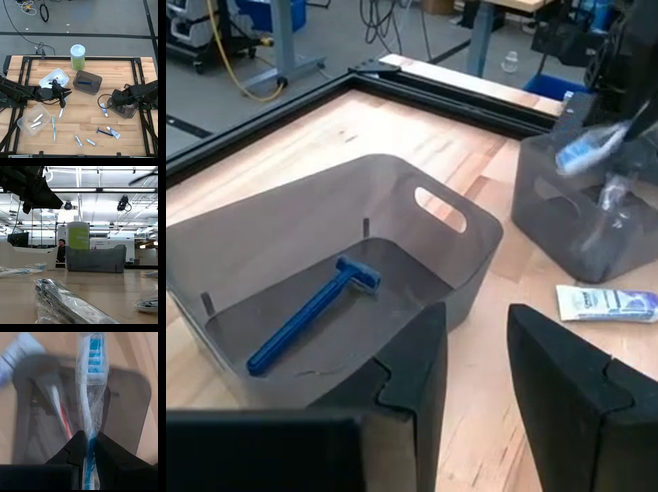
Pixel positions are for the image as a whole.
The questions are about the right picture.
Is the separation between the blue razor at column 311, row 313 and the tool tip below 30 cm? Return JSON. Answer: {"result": true}
